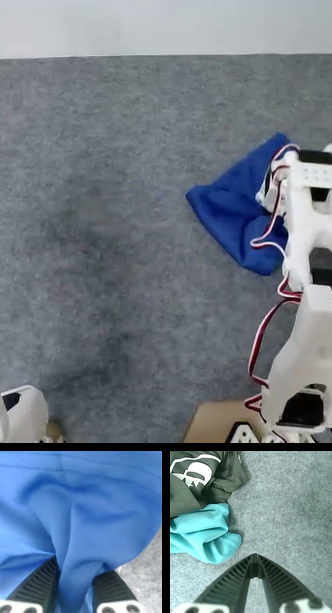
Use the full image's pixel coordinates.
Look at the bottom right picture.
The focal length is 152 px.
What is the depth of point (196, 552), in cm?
23.4
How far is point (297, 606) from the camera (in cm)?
7.5
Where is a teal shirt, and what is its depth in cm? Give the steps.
Position in the image: (199, 535)
Opposite edges: (190, 513), (204, 562)
Span in the image = √((204 - 190)² + (562 - 513)²) = 51 px
Physical span ≈ 7.8 cm
Depth = focal length × physical span / span in the image = 152 × 7.8 / 51 = 23.2 cm
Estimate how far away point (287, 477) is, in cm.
27.2
